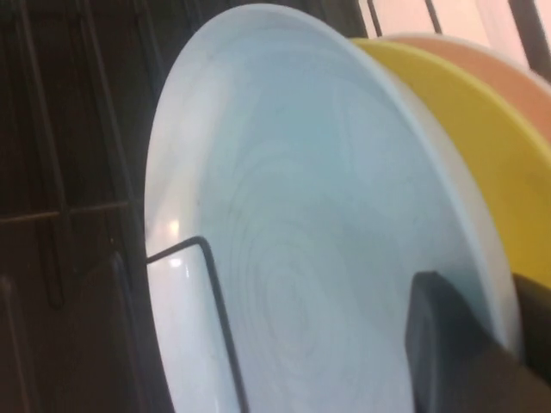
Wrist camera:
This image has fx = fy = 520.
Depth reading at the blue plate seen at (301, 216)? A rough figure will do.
0.17m

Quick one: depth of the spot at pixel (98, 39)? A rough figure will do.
0.29m

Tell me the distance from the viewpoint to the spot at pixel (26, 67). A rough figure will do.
0.27m

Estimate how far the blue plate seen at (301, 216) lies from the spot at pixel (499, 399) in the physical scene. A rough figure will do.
0.11m

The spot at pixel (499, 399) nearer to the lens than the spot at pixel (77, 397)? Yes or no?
Yes

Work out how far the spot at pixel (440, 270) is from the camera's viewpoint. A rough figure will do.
0.12m

